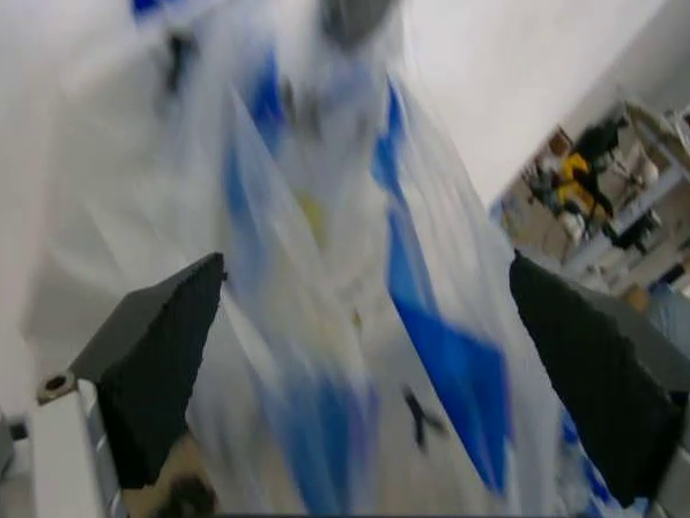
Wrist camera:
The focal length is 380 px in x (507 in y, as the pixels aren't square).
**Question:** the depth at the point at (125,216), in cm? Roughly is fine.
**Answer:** 25 cm

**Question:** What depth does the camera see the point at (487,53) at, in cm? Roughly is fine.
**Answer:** 43 cm

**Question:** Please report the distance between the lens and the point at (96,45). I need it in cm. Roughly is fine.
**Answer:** 23 cm

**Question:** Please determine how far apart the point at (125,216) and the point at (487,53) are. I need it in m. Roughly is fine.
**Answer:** 0.39 m

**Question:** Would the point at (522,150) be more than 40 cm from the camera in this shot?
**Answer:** yep

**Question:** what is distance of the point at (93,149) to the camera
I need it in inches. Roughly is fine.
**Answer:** 9 in

